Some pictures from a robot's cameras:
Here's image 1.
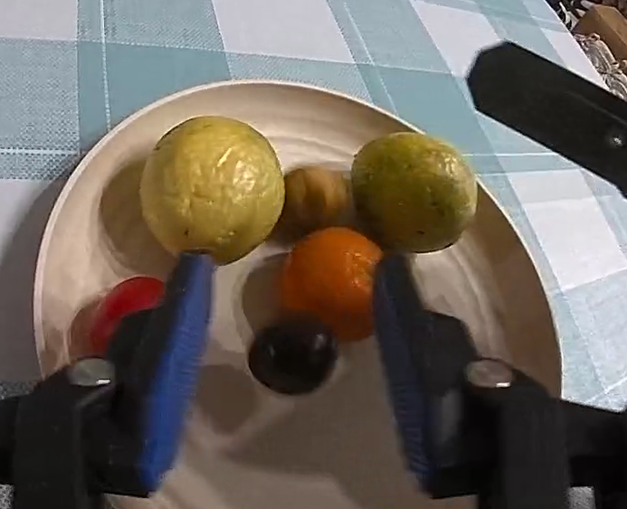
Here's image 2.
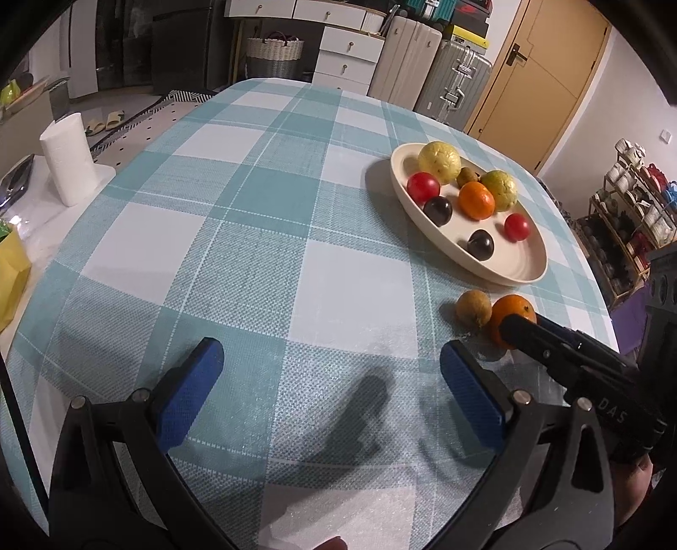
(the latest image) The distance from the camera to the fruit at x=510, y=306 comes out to 18.4 centimetres.
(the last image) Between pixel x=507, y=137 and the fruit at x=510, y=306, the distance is 288.8 centimetres.
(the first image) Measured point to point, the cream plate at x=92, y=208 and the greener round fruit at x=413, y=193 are 14.3 centimetres apart.
